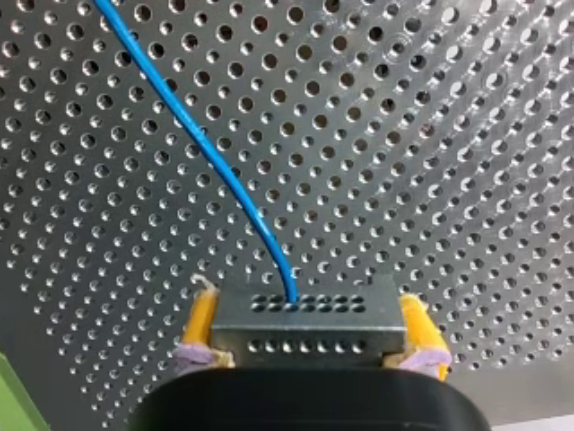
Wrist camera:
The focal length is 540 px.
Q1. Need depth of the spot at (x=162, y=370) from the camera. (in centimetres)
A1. The depth of the spot at (x=162, y=370) is 41.9 cm.

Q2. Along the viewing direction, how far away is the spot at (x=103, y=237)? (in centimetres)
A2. In this image, the depth of the spot at (x=103, y=237) is roughly 36.6 cm.

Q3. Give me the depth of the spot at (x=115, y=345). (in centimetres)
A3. From the look of it, the spot at (x=115, y=345) is 41.0 cm from the camera.

